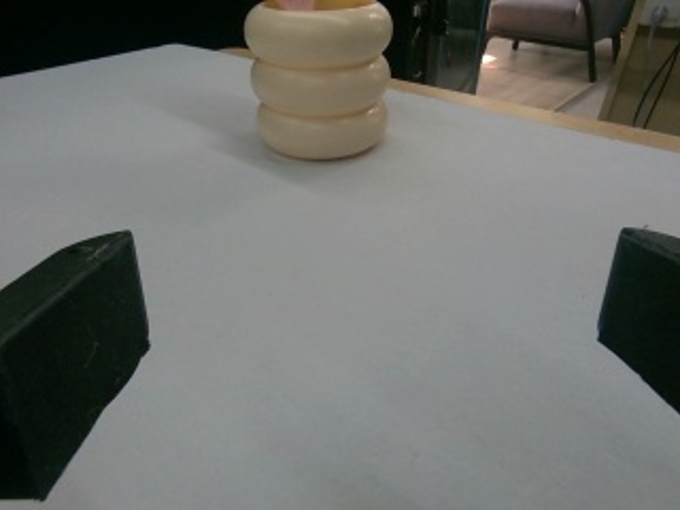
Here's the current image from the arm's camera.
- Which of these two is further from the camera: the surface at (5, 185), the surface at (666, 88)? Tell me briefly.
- The surface at (666, 88).
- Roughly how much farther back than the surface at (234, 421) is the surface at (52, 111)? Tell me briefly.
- My estimate is 0.279 meters.
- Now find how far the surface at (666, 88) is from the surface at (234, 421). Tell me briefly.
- Roughly 1.542 meters.
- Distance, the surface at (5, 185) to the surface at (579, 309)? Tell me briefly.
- Approximately 0.362 meters.
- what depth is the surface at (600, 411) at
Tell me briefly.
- It's roughly 0.164 meters from the lens.
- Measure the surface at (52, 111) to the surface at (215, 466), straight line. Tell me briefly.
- 0.431 meters
